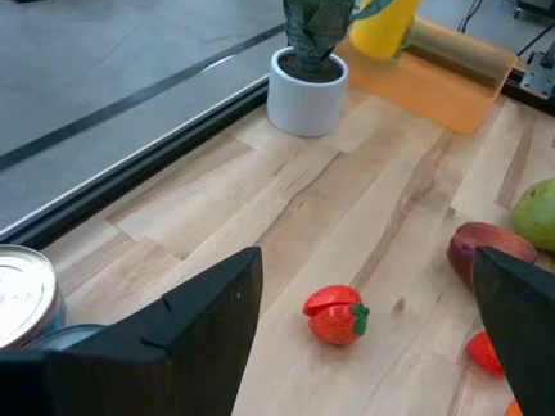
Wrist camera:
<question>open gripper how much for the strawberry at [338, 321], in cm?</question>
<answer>About 3.1 cm, judging by the image.</answer>
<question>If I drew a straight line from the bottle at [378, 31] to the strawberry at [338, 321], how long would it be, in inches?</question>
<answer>Looks like 16.7 in.</answer>
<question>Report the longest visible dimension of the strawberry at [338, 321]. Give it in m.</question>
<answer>Maybe 0.044 m.</answer>
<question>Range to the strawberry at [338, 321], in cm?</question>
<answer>That's 31.3 cm.</answer>
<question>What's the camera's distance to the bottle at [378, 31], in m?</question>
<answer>About 0.585 m from the camera.</answer>
